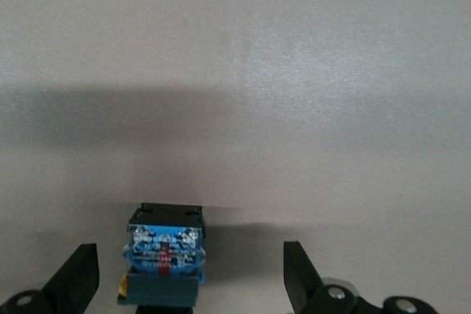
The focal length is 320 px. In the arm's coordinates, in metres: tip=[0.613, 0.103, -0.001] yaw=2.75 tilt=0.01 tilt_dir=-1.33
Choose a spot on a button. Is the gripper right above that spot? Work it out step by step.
Button: at (162, 258)
Spot straight below the gripper: (191, 248)
Offset right in the image ≈ -0.012 m
Offset up in the image ≈ 0.007 m (measured in the arm's xy plane; from this camera angle, the point appears below the landing spot)
Image right, in the arm's axes = (cos(yaw), sin(yaw)) = (cos(2.75), sin(2.75)) = (-0.924, 0.382)
Image up, in the arm's axes = (-sin(yaw), cos(yaw)) = (-0.382, -0.924)
Move = offset right * image right + offset up * image up = -0.012 * (-0.924, 0.382) + 0.007 * (-0.382, -0.924) = (0.008, -0.011) m
New position = tip + move = (0.613, 0.103) + (0.008, -0.011) = (0.621, 0.092) m
Distance to move = sqrt(0.008^2 + (-0.011)^2) = 0.014 m
Lined up (within 0.02 m)? 0.014 < 0.02, so yes
